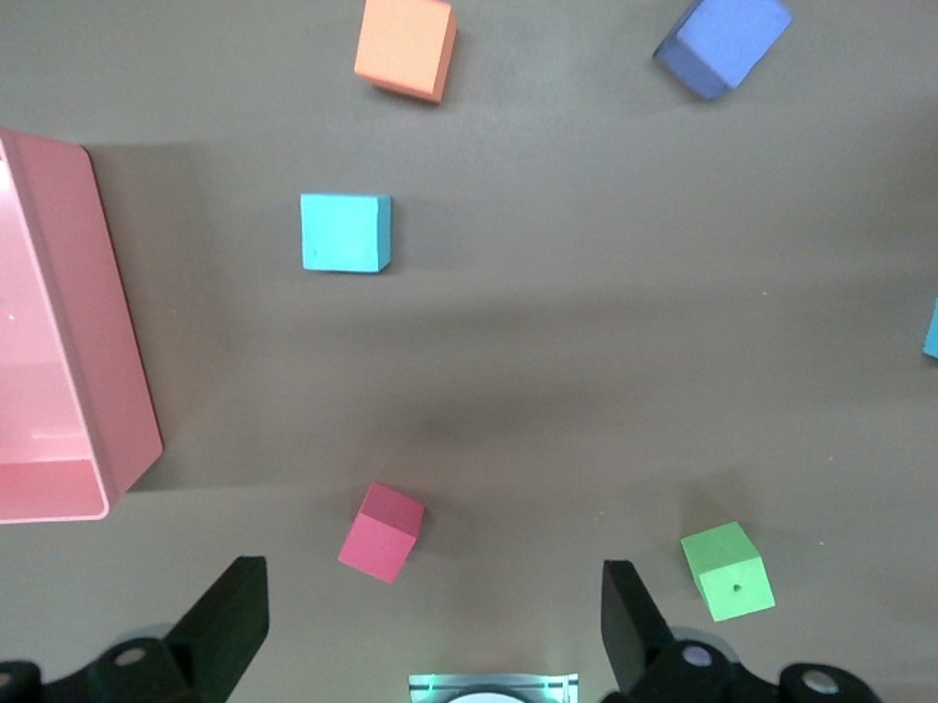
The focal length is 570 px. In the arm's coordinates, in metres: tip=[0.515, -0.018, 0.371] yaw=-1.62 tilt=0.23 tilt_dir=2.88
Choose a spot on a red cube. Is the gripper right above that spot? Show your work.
Red cube: at (381, 529)
Spot straight below the gripper: (482, 299)
Error right in the picture ≈ -0.093 m
Error up in the picture ≈ -0.203 m
Picture right, in the arm's axes = (cos(yaw), sin(yaw)) = (cos(-1.62), sin(-1.62)) = (-0.049, -0.999)
Picture up, in the arm's axes = (-sin(yaw), cos(yaw)) = (0.999, -0.049)
Move = error right * picture right + error up * picture up = -0.093 * (-0.049, -0.999) + (-0.203) * (0.999, -0.049) = (-0.198, 0.103) m
New position = tip + move = (0.515, -0.018) + (-0.198, 0.103) = (0.317, 0.085) m
Distance to move = sqrt((-0.198)^2 + 0.103^2) = 0.223 m
Lined up (within 0.02 m)? 0.223 >= 0.02, so no
